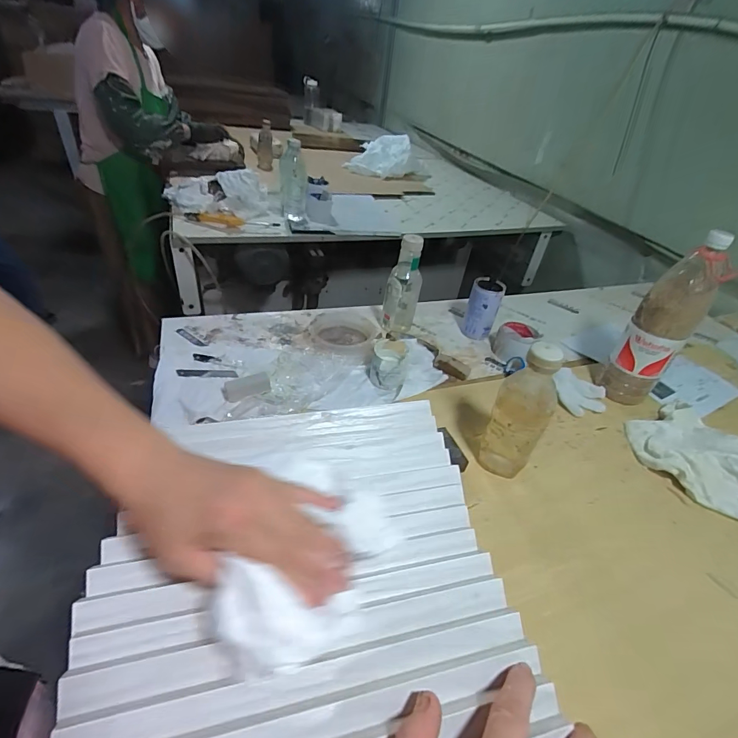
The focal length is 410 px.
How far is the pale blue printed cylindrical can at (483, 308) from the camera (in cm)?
87.0
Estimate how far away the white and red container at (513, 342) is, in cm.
84.7
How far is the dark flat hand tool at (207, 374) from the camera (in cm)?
69.6
